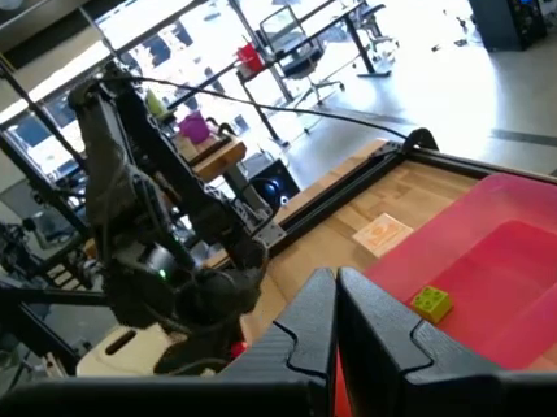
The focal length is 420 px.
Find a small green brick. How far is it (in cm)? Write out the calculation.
Position in the image: (431, 304)
Opposite edges: (420, 291), (443, 314)
Span in the image = sqrt((443 - 420)^2 + (314 - 291)^2) = 33 px
True span: about 3.6 cm
Depth = focal length * true span / span in the image = 420 * 3.6 / 33 = 45.8 cm
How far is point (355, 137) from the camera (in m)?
3.493
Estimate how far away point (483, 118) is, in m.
2.884
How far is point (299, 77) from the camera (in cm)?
440.6
